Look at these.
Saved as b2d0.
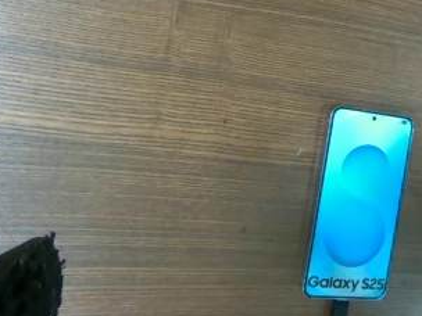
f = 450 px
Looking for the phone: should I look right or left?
Right.
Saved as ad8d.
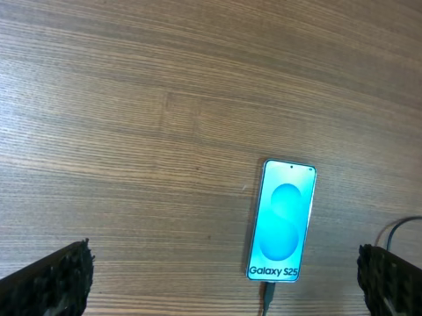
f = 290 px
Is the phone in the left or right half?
Right.
